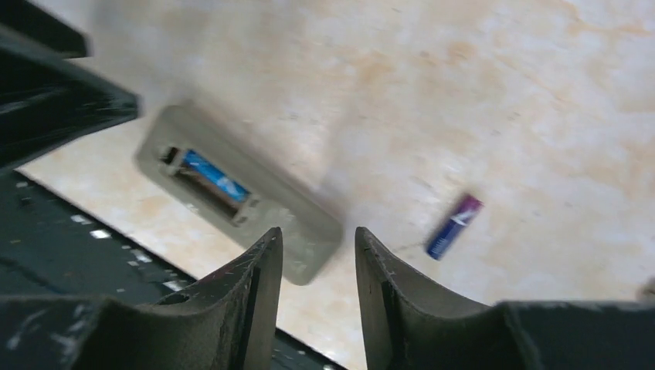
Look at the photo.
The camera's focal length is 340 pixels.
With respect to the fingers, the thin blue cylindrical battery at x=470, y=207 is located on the right.
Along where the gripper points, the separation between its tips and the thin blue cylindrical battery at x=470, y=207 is 1.4in.
